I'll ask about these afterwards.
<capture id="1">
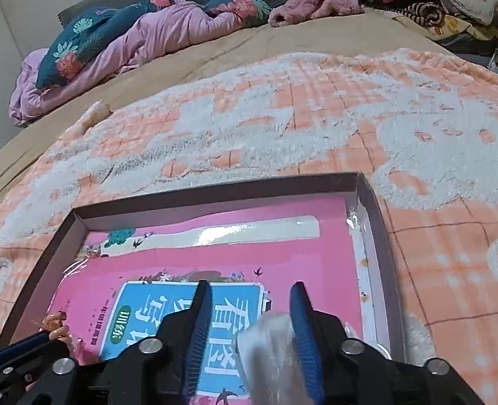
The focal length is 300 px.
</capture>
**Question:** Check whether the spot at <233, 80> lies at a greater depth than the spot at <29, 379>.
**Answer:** yep

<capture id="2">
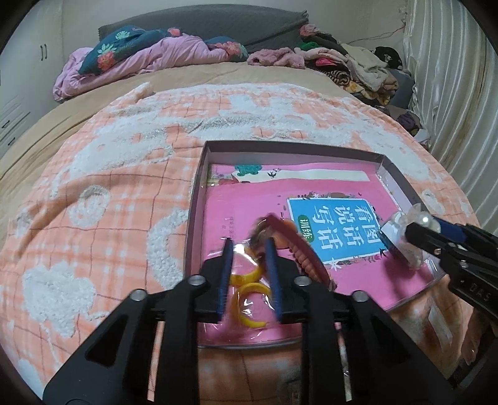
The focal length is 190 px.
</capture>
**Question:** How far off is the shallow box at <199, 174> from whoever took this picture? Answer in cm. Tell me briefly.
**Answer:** The shallow box at <199, 174> sits 20.1 cm from the camera.

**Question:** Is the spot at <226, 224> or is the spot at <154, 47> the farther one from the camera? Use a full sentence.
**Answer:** Out of the spot at <226, 224> and the spot at <154, 47>, the one further from the camera is the spot at <154, 47>.

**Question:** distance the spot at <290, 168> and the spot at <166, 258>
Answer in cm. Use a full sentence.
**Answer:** From the spot at <290, 168> to the spot at <166, 258> it is 20.3 cm.

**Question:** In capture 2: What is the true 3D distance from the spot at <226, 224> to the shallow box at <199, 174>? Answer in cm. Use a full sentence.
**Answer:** Between the spot at <226, 224> and the shallow box at <199, 174>, the distance is 6.0 cm.

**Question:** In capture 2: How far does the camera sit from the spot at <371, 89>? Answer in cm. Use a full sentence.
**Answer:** The range from the camera to the spot at <371, 89> is 119.6 cm.

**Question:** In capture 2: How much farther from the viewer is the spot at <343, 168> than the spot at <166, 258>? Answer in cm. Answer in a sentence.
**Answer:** The depth of the spot at <343, 168> minus the depth of the spot at <166, 258> comes out to 11.6 cm.

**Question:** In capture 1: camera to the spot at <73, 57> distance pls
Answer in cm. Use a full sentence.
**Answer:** Looking through the camera, the spot at <73, 57> is about 111.4 cm away.

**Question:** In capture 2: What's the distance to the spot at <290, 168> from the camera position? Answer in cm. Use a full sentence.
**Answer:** The spot at <290, 168> has a depth from the camera of 27.1 cm.

